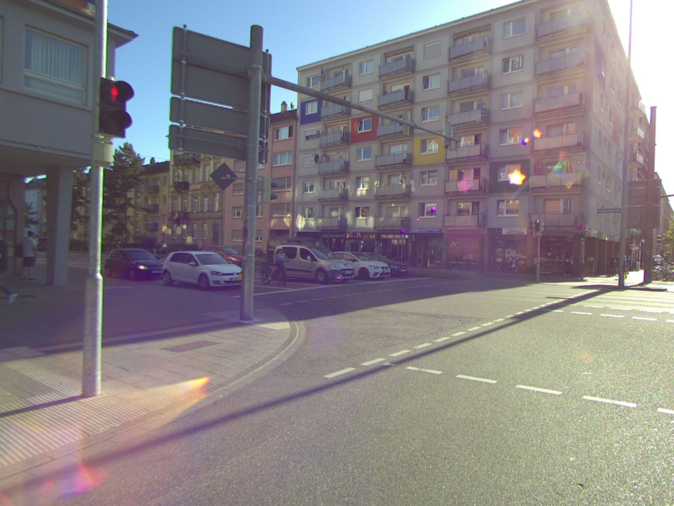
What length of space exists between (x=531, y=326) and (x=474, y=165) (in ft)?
103

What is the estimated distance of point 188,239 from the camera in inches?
2569

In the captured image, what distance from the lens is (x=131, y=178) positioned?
69.9 m

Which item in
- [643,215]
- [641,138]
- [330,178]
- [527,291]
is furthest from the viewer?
[641,138]

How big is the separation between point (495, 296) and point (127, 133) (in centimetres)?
1255

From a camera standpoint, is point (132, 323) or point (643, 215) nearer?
point (132, 323)

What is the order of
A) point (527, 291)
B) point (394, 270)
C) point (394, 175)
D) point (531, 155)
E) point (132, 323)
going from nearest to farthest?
point (132, 323) → point (527, 291) → point (394, 270) → point (531, 155) → point (394, 175)

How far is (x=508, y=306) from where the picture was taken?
12.2 metres

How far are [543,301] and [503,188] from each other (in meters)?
24.5

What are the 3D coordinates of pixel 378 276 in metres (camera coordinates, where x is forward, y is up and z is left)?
(24.71, -1.22, -2.29)

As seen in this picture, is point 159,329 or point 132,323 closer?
point 159,329

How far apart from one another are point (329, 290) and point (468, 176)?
24.0 m

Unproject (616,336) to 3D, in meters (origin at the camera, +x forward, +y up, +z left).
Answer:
(7.95, -1.45, -5.07)

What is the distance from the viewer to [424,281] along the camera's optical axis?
2103cm

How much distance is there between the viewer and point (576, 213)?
31.5m

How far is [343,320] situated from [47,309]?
686cm

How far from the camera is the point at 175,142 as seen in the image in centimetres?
966

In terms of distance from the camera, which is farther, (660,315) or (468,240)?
(468,240)

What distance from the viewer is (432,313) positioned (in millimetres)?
10990

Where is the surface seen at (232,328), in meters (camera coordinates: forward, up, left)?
(8.89, -1.39, 2.00)

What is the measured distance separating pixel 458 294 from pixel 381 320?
6326mm

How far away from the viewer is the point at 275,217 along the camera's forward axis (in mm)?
53186

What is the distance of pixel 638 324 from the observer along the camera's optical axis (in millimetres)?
9097
